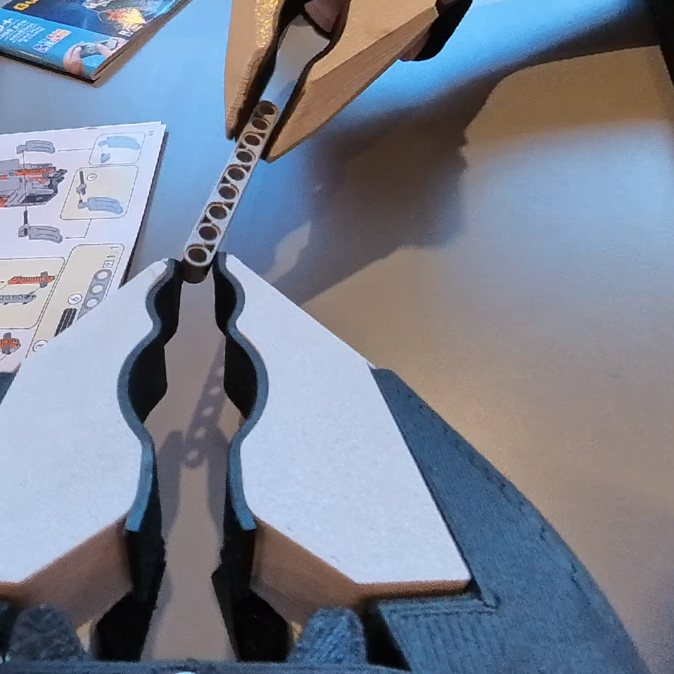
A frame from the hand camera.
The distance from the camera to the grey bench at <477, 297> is 9.0 inches.
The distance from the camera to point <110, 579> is 2.6 inches.
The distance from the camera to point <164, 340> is 4.4 inches.
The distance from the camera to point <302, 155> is 10.6 inches.
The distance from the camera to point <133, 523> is 2.7 inches.
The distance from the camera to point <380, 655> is 2.5 inches.
